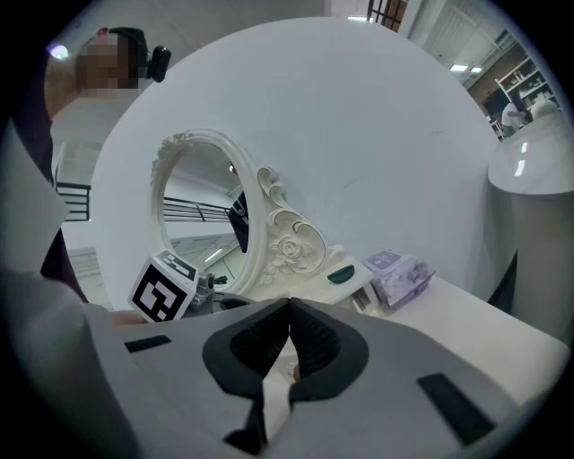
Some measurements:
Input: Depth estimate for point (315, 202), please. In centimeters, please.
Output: Looks like 37.7 cm.
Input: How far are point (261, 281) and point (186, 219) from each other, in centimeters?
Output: That's roughly 414.6 cm.
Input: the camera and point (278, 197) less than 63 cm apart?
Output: Yes.
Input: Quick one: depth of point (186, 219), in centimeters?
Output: Close to 335.4 cm.
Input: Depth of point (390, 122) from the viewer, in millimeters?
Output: About 328 mm from the camera.
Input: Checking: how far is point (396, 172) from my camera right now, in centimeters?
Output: Maybe 33.9 cm.
